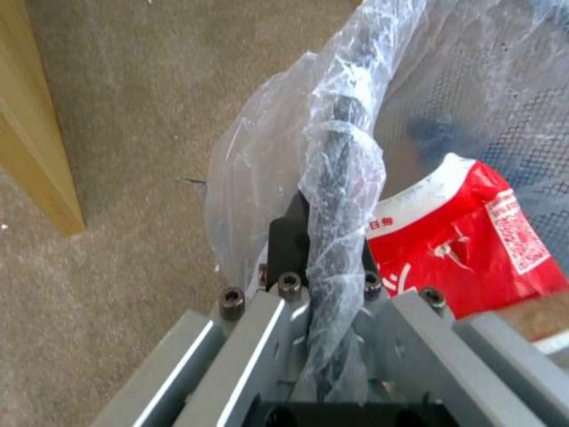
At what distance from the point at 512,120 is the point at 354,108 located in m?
0.137

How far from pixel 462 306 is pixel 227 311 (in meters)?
0.142

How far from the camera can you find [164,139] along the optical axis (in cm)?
43.7

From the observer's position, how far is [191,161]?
1.439ft

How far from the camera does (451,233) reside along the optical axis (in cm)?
17.5

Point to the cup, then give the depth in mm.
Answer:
(468, 243), 172 mm

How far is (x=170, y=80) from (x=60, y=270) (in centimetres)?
26.1

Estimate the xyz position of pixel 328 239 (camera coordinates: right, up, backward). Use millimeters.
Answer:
(15, -6, -97)

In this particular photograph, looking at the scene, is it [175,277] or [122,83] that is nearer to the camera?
[175,277]

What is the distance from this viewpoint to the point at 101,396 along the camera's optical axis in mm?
324

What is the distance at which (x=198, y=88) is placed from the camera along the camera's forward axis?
478 mm

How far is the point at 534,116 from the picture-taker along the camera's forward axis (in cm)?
17.0

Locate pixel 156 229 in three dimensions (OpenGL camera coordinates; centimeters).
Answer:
(-17.6, -1.5, -39.5)

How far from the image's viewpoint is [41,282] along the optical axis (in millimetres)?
341

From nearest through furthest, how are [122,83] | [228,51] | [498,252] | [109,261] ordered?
[498,252] → [109,261] → [122,83] → [228,51]

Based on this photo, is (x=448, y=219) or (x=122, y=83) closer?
(x=448, y=219)

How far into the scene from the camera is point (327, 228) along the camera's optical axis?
98 millimetres

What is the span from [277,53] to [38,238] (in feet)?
1.414
